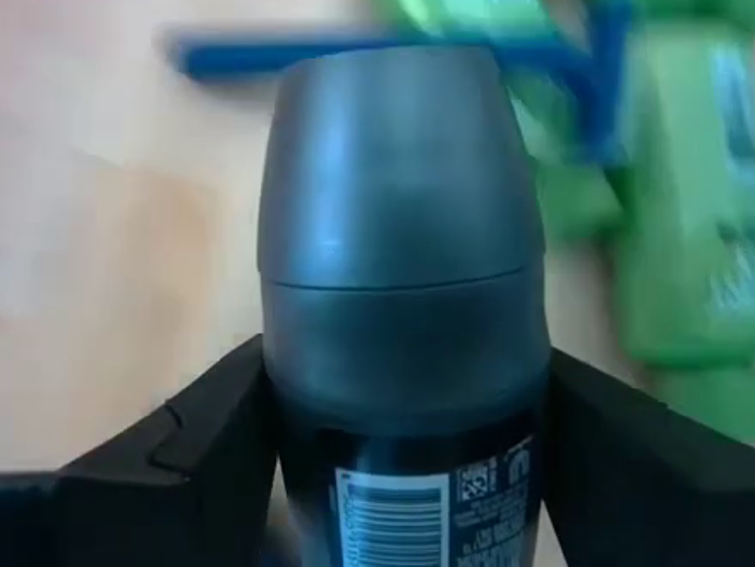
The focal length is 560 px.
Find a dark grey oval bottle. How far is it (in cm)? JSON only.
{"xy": [405, 337], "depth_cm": 7.3}
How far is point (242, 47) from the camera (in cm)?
14.9
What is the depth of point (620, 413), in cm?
7.3
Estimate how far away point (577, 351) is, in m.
0.151
